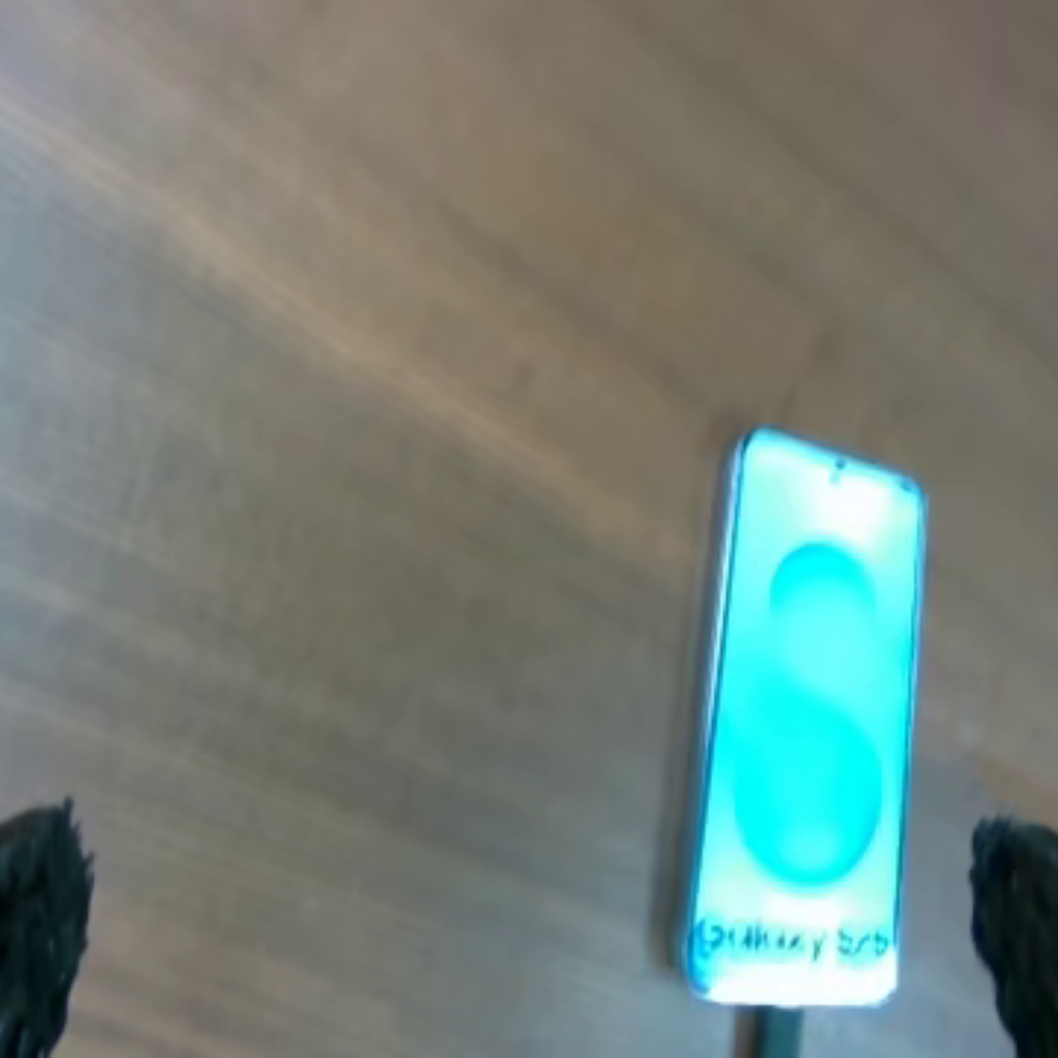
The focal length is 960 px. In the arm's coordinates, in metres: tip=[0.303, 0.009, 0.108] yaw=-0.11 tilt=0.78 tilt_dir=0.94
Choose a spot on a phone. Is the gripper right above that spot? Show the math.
Phone: at (812, 662)
Spot straight below the gripper: (291, 791)
Offset right in the picture ≈ 0.137 m
Offset up in the picture ≈ 0.032 m
Picture right, in the arm's axes = (cos(yaw), sin(yaw)) = (cos(-0.11), sin(-0.11)) = (0.994, -0.110)
Picture up, in the arm's axes = (-sin(yaw), cos(yaw)) = (0.110, 0.994)
Move = offset right * picture right + offset up * picture up = 0.137 * (0.994, -0.110) + 0.032 * (0.110, 0.994) = (0.140, 0.017) m
Target = tip + move = (0.303, 0.009) + (0.140, 0.017) = (0.443, 0.026) m
Distance to move = sqrt(0.140^2 + 0.017^2) = 0.141 m
Lined up (within 0.02 m)? 0.141 >= 0.02, so no
